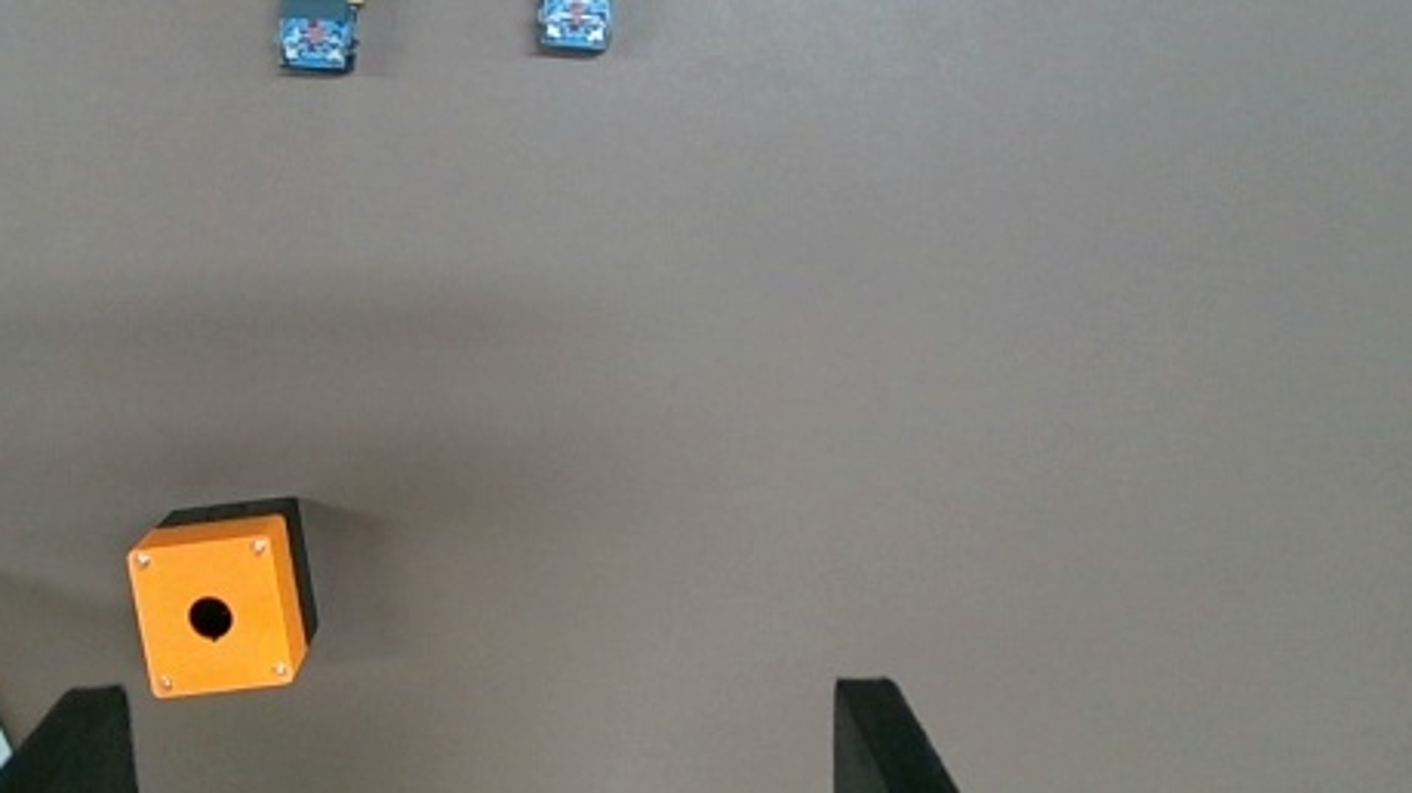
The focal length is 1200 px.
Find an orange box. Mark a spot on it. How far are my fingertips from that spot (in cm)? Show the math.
Where the fingertips would meet: pixel (485, 702), depth ~ 16.4 cm
Orange box: pixel (226, 603), depth ~ 59.0 cm
Ahead = object depth - fingertip depth = 59.0 - 16.4 = 42.6 cm
Right of the fingertips ~ -15.7 cm
Down from the fingertips ~ 10.7 cm
Distance = sqrt(ahead**2 + right**2 + down**2) = sqrt(42.6**2 + (-15.7)**2 + 10.7**2) = 46.6 cm
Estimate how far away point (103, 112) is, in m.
0.619
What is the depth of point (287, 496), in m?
0.646
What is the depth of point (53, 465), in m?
0.645
